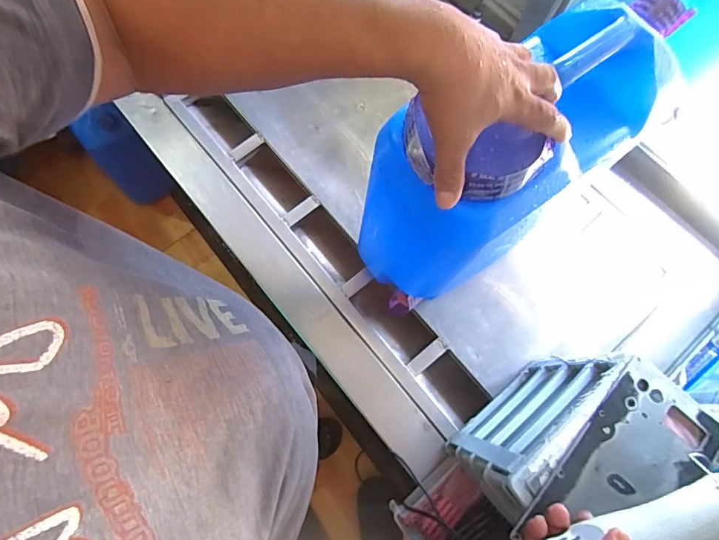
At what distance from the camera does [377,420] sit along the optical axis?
0.74 meters

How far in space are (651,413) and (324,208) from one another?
1.899ft

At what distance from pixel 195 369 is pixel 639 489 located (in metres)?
0.47

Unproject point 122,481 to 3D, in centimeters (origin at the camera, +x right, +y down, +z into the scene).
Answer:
(-12.3, 11.0, 22.0)

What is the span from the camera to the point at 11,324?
0.18 m

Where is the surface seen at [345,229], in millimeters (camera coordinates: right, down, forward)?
(-29, -76, 806)

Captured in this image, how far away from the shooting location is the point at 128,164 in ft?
4.05

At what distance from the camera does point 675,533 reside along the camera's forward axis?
1.261 feet

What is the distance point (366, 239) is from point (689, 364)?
0.62 m

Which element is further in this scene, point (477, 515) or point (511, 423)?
point (477, 515)

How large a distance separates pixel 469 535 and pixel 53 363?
0.66 metres

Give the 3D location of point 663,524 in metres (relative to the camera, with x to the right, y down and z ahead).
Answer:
(0.264, 0.221, 0.391)

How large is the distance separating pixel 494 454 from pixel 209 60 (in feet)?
1.74

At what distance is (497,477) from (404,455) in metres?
0.24

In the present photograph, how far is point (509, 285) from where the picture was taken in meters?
0.81

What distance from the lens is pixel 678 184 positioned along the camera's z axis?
33.12 inches

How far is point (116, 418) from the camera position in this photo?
23.3 centimetres

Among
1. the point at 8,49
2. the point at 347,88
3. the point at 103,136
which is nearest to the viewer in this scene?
the point at 8,49

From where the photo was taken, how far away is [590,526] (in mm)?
389

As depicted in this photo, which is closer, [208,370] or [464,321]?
[208,370]

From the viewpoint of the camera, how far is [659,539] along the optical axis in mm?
382

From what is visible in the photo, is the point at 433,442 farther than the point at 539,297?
No

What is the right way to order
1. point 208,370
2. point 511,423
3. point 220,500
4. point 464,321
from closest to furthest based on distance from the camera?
point 220,500
point 208,370
point 511,423
point 464,321
